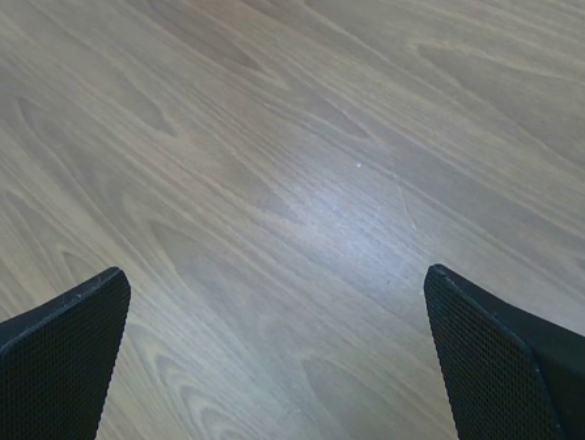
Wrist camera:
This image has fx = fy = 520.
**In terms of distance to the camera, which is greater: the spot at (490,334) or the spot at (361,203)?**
The spot at (361,203)

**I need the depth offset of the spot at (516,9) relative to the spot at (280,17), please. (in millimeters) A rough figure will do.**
-67 millimeters

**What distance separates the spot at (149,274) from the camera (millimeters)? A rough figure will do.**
378 millimeters

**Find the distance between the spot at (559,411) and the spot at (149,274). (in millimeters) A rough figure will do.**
336 millimeters

